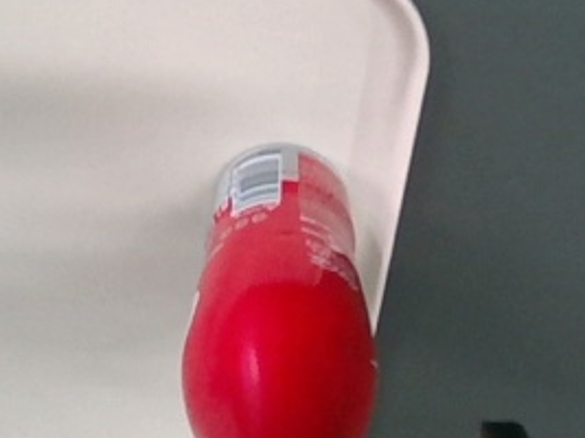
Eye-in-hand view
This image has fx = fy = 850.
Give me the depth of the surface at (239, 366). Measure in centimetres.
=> Roughly 19.0 centimetres
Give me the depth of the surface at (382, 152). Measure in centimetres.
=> Roughly 29.9 centimetres
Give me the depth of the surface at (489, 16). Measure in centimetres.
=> Roughly 28.1 centimetres
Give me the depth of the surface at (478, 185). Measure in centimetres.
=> Roughly 30.7 centimetres
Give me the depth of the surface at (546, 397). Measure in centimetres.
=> Roughly 34.7 centimetres
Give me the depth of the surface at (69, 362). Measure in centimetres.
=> Roughly 33.3 centimetres
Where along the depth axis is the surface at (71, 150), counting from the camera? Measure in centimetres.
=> Roughly 29.5 centimetres
